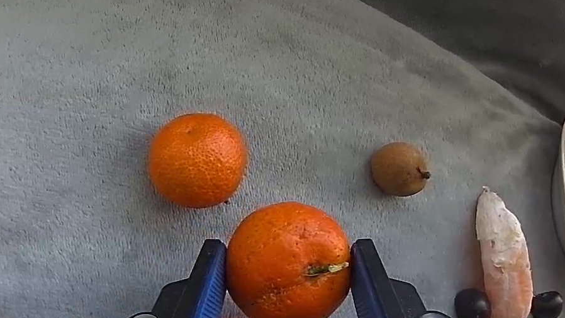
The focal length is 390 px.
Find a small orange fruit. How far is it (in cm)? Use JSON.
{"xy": [196, 161], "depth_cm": 13.1}
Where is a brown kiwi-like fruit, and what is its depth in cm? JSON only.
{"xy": [399, 167], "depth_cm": 18.2}
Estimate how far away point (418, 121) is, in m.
0.225
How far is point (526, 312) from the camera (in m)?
0.176
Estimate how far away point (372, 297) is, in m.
0.084
